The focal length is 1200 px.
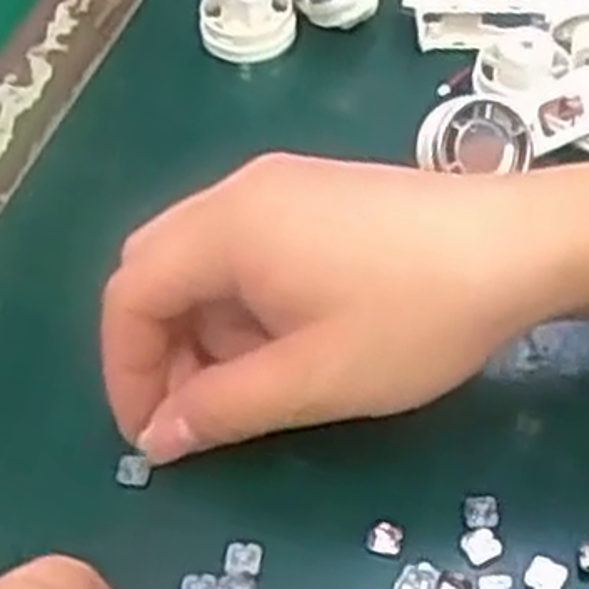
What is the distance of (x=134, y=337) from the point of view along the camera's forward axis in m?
0.368

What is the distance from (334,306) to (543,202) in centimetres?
6.5

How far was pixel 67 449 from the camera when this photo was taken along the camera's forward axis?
1.293 ft

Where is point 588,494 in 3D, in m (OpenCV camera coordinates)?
(0.093, 0.063, 0.375)

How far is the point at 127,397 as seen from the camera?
1.237 feet

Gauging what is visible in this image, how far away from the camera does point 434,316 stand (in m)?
0.335

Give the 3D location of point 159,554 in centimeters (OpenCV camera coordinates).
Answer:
(-4.0, 7.9, 36.8)

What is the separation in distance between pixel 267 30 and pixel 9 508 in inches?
8.84

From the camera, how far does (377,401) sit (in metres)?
0.347

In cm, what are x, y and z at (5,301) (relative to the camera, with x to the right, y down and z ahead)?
(-10.1, 0.2, 43.4)

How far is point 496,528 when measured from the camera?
0.367 m

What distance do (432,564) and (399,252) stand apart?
0.318 feet

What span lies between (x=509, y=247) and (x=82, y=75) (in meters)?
0.244

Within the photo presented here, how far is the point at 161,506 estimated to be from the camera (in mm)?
378

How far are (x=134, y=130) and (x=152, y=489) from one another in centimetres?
17.2

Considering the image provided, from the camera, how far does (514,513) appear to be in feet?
1.216

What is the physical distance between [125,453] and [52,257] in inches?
3.74

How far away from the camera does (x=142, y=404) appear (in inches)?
14.88
